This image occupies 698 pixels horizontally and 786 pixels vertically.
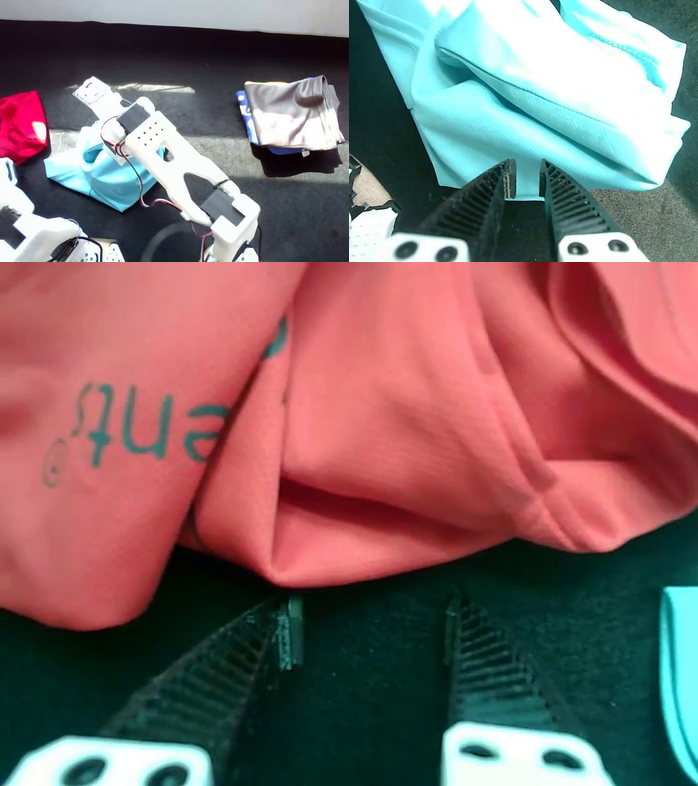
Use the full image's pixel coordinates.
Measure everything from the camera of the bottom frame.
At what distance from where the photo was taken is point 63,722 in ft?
0.478

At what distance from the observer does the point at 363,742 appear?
0.127 meters

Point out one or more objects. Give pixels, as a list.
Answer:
- red shirt (383,404)

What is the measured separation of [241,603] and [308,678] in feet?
0.085

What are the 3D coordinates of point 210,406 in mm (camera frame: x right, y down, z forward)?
(-25, -21, 97)

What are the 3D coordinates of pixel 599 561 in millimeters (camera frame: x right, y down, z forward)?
(61, 10, 115)

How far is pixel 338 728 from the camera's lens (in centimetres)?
12.9

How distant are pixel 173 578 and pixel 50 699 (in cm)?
5.6

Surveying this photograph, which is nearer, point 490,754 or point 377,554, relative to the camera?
point 490,754

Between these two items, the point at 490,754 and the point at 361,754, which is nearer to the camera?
the point at 490,754

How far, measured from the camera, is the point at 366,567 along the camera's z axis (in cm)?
10.7

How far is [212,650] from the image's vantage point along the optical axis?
0.102m

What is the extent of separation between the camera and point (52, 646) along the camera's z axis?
14.5cm

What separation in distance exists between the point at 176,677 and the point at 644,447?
0.104 meters

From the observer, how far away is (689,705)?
0.108 metres

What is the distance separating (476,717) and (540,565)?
0.048 m

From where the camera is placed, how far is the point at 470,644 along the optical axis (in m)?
0.102
